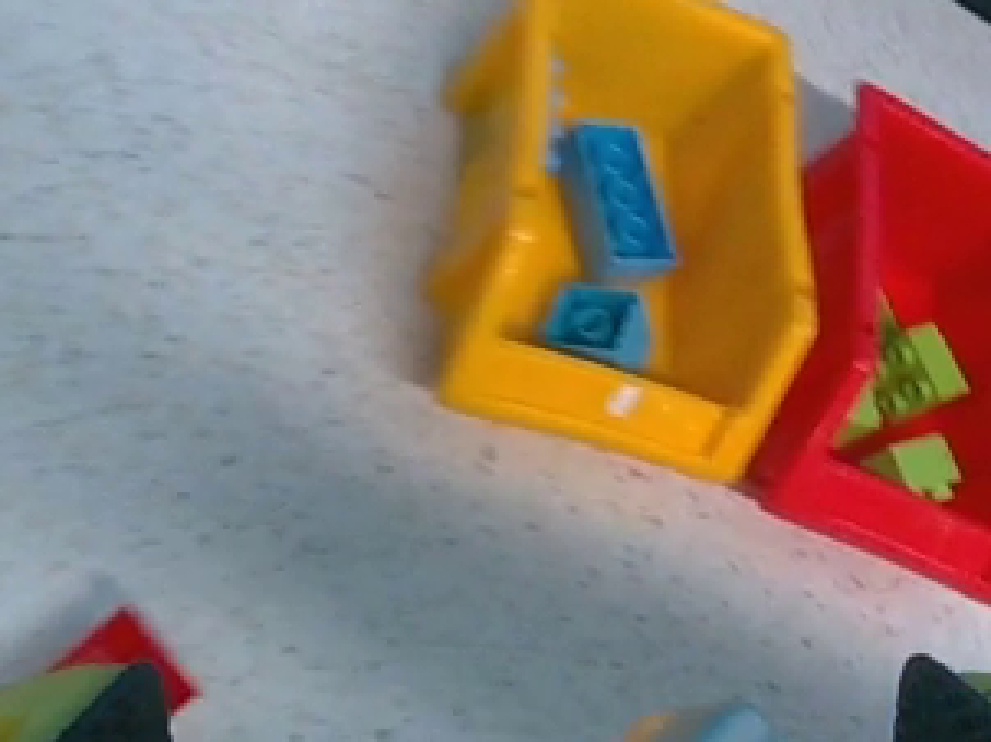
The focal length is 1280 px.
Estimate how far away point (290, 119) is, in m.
0.478
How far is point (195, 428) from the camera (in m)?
0.405
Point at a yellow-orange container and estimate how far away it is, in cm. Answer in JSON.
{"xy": [602, 41], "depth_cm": 51.2}
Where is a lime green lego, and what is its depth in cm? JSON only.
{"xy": [923, 464], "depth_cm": 51.2}
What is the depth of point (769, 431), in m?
0.489
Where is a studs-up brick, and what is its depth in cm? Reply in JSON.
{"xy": [608, 178], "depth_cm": 51.2}
